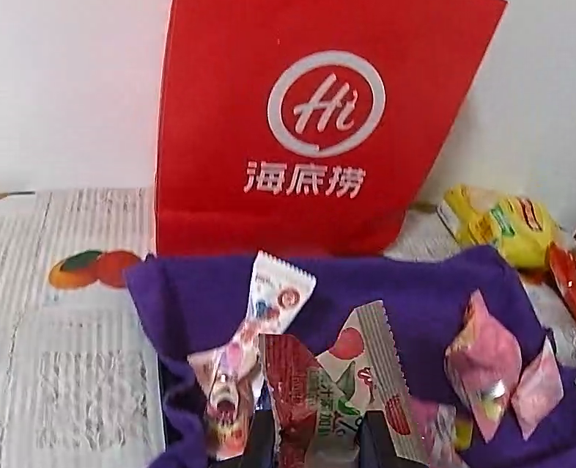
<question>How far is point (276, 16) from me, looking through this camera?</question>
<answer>25.8 centimetres</answer>
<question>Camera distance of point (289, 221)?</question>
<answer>37.8 centimetres</answer>
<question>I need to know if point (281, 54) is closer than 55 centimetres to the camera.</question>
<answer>yep</answer>
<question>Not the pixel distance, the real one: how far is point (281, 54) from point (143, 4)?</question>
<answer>15.1 centimetres</answer>
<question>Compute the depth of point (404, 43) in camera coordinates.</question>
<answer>28.6 centimetres</answer>
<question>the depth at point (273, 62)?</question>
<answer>28.0 centimetres</answer>
